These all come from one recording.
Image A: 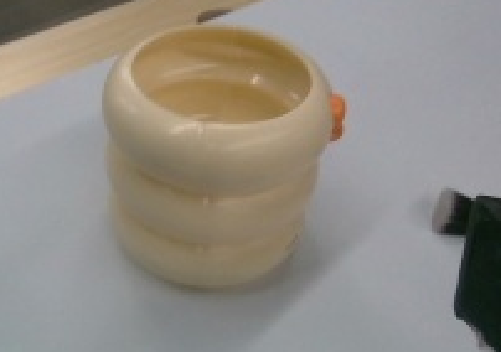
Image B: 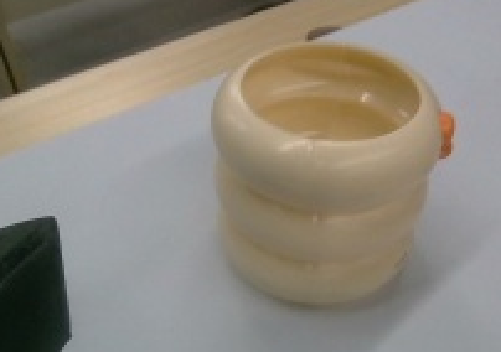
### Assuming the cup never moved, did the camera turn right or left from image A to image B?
left

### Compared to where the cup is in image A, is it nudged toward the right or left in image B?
right

